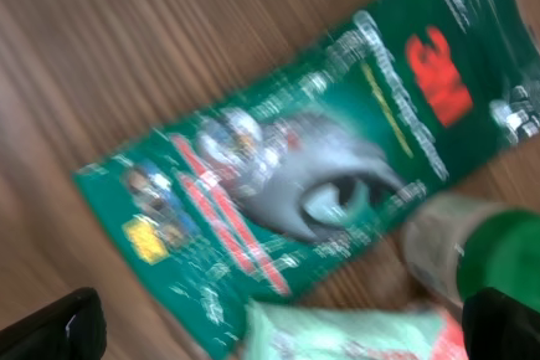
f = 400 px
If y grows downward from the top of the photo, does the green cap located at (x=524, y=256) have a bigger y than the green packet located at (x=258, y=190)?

yes

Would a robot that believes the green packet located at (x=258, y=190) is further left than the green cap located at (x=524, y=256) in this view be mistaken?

no

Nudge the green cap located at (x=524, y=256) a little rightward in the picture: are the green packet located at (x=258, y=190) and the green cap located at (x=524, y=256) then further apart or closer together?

further apart

